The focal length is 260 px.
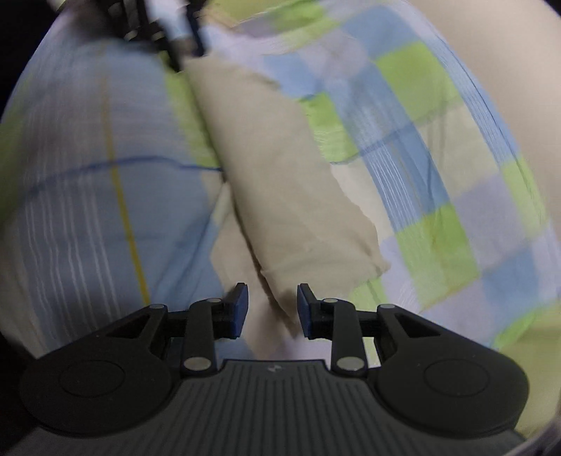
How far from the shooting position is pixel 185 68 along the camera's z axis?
0.666ft

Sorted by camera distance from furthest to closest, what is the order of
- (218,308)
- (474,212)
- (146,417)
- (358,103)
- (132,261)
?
(358,103), (474,212), (132,261), (218,308), (146,417)

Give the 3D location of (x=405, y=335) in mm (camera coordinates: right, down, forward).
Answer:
(38, 32, 64)

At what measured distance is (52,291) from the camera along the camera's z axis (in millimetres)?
83

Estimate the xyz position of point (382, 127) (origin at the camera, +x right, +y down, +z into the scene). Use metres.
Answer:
(0.225, -0.201, 0.479)

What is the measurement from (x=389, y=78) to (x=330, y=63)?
0.139 meters

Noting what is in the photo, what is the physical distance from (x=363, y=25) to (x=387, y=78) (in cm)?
17.2

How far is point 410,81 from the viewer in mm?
442

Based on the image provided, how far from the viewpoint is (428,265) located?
1.490 feet

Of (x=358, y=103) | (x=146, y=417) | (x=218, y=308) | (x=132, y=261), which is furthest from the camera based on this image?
(x=358, y=103)

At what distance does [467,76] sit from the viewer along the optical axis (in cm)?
41.3

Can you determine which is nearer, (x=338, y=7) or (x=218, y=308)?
(x=218, y=308)

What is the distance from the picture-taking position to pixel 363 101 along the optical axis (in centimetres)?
48.7

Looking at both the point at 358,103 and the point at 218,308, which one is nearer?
the point at 218,308

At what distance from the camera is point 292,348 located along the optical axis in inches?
6.07

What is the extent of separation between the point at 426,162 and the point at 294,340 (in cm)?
46.4

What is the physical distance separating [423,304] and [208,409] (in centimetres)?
51.9

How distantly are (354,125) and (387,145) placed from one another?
0.080 meters

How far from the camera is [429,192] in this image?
45.6 cm

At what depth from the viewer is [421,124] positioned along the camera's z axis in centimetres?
44.7

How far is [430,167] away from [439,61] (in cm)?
26.4

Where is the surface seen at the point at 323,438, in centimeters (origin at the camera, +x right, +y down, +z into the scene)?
(0.9, 3.7, 3.4)
